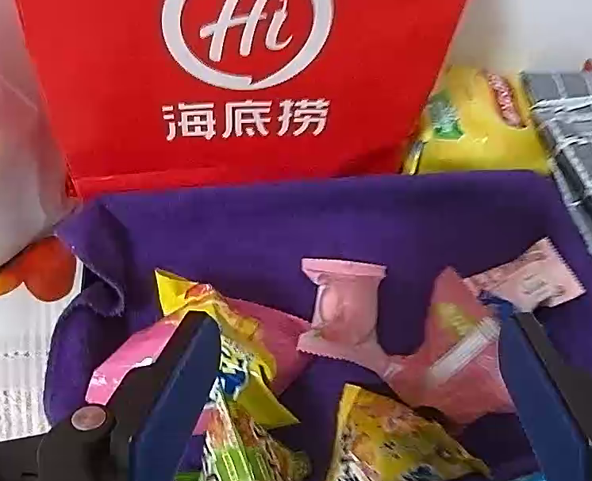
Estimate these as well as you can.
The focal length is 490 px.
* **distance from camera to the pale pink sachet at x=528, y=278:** 30cm
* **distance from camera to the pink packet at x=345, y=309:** 28cm
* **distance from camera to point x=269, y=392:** 23cm
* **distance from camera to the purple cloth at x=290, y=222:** 33cm
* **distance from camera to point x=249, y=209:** 32cm
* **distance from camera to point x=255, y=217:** 32cm
